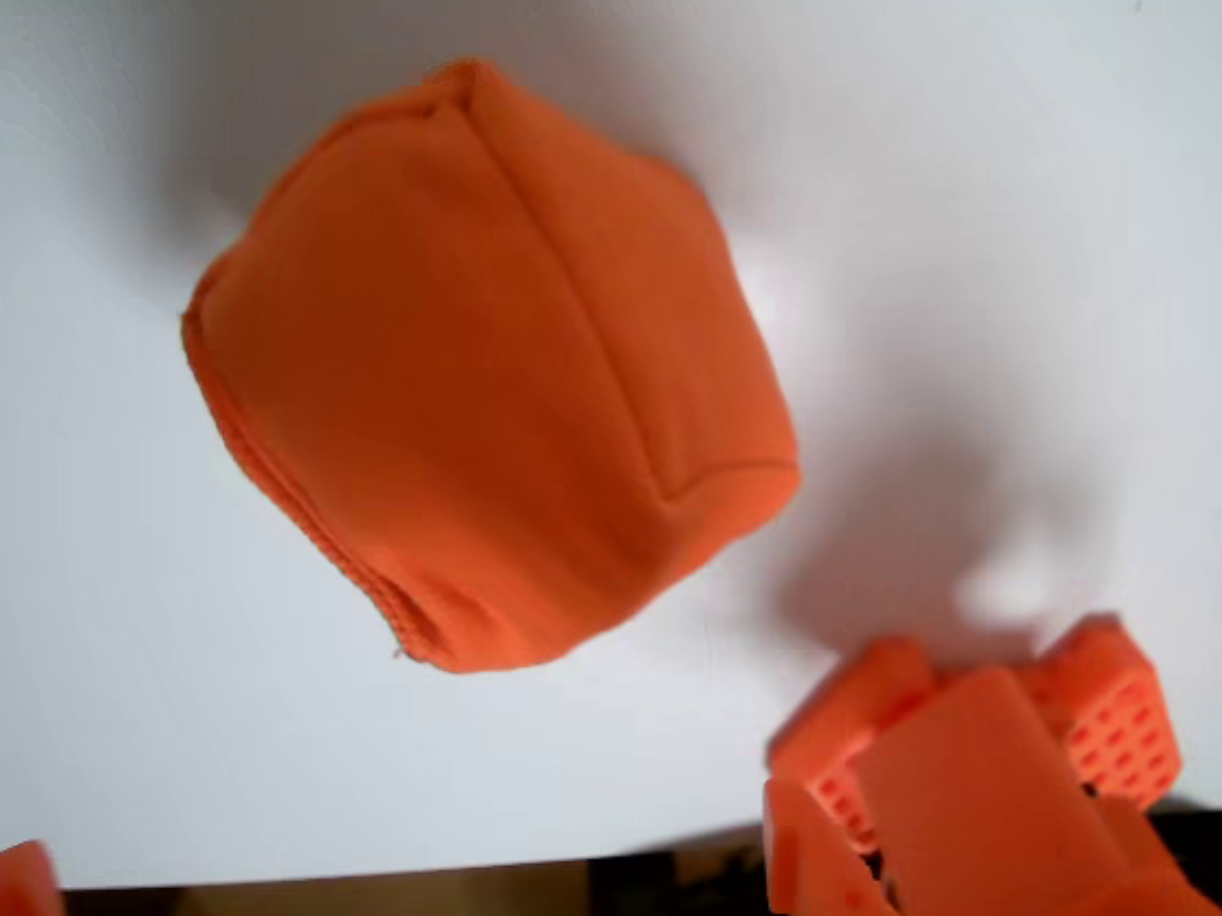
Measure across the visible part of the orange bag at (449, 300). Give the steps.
True size ≈ 6.5 cm
Endpoints: (332, 131), (652, 592)
Size in pixels = √((652 - 332)² + (592 - 131)²) = 561 px
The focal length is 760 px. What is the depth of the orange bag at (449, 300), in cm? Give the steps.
Depth = focal length × true size / size in pixels = 760 × 6.5 / 561 = 8.8 cm
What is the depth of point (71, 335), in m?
0.129
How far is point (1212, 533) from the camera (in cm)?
17.8
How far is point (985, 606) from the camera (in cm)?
18.1
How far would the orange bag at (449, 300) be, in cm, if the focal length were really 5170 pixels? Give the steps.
Depth = focal length × true size / size in pixels = 5170 × 6.5 / 561 = 59.9 cm
